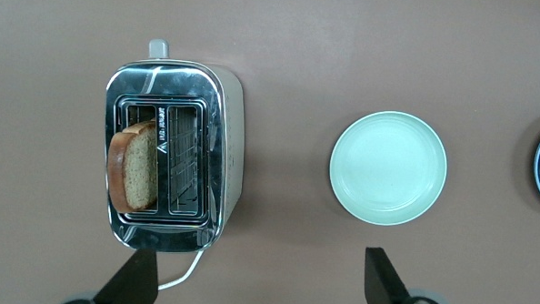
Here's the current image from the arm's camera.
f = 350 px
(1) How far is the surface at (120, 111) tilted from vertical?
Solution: 84 deg.
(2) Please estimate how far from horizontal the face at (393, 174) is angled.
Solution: 1 deg.
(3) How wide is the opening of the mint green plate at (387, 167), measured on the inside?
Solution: 7.3 in.
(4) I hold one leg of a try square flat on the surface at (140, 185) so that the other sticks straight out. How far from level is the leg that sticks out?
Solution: 12 deg.
